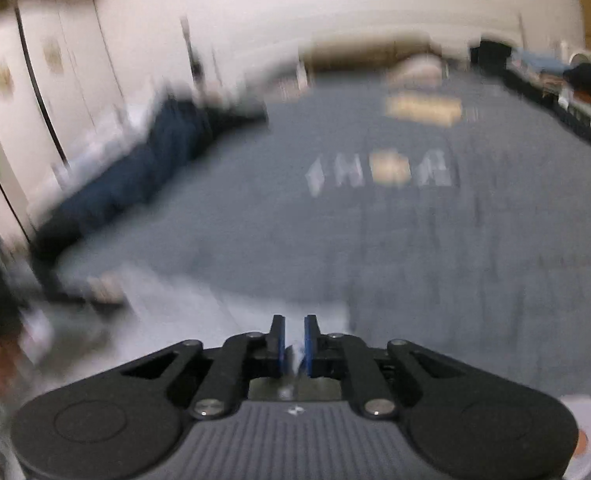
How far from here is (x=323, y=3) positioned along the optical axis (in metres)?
1.165

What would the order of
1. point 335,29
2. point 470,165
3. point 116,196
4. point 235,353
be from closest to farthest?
point 235,353, point 470,165, point 116,196, point 335,29

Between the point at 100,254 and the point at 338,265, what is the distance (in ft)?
1.164

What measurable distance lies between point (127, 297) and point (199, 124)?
388 millimetres

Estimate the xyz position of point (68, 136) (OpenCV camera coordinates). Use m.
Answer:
(-1.577, -0.744, 1.466)

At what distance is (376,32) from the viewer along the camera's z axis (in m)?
1.192

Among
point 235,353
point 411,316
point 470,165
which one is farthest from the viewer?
point 470,165

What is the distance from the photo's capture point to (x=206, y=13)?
53.74 inches

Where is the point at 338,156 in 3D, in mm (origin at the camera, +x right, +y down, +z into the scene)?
(67, -131, 441)

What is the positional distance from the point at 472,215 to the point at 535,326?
14.7 cm

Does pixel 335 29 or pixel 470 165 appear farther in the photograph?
pixel 335 29

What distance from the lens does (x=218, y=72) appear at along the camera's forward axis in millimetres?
1648

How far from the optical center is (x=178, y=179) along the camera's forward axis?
498 millimetres

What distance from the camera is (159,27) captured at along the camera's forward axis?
1481 mm

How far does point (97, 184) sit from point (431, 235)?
0.535 m

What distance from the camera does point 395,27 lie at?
1143 millimetres

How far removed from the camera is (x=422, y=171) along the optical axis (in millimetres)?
357

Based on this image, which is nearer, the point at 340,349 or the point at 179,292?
the point at 340,349

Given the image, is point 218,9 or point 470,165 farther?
point 218,9

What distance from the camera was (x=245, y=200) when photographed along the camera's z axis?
391mm

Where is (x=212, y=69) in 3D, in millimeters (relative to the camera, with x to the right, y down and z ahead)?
(-549, -1144, 1647)

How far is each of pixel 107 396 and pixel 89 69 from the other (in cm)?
251.9

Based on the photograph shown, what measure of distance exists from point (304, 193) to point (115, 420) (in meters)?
0.347
